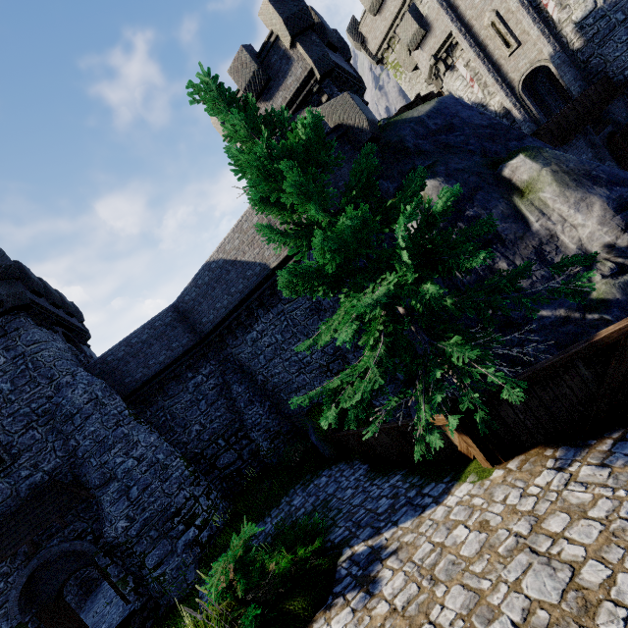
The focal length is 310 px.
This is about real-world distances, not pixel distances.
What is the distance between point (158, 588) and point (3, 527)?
667 centimetres

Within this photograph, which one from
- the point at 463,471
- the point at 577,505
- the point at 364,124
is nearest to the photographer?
the point at 577,505

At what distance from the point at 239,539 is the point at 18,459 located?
1401cm

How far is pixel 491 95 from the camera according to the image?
21.2 metres

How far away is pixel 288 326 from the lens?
601 inches

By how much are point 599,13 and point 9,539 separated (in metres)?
36.2

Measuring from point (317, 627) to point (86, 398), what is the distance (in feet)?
47.8

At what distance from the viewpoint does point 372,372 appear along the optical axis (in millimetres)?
5461

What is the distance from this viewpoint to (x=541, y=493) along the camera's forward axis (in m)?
4.50

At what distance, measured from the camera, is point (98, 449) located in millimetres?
14047

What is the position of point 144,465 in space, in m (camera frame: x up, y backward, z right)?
(-6.90, -14.29, -7.70)

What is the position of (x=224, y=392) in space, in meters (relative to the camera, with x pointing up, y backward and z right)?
(-4.52, -18.20, -5.20)

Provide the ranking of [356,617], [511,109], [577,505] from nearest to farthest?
[577,505]
[356,617]
[511,109]

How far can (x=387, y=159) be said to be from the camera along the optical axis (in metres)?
12.1

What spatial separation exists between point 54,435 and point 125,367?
415 cm

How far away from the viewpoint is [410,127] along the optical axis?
12461mm

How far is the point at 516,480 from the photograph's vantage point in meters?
5.00

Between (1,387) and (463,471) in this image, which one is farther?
(1,387)

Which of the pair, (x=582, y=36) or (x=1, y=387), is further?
(x=582, y=36)

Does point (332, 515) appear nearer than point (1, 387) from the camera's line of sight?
Yes

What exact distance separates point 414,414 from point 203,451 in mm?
12692

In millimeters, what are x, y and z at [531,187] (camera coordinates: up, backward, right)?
(3859, -9609, 6651)

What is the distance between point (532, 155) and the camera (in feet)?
31.8
